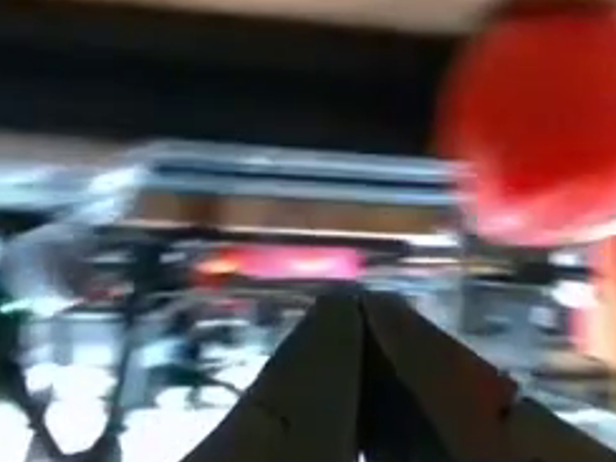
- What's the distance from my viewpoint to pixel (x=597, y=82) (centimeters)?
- 11.1 cm
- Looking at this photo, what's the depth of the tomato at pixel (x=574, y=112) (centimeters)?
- 11.2 cm
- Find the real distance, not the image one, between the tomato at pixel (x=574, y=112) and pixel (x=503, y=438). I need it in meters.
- 0.059 m
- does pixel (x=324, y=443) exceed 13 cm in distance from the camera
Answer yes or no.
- no
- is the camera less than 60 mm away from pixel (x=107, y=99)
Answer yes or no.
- no
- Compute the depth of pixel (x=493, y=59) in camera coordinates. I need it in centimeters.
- 11.6 cm
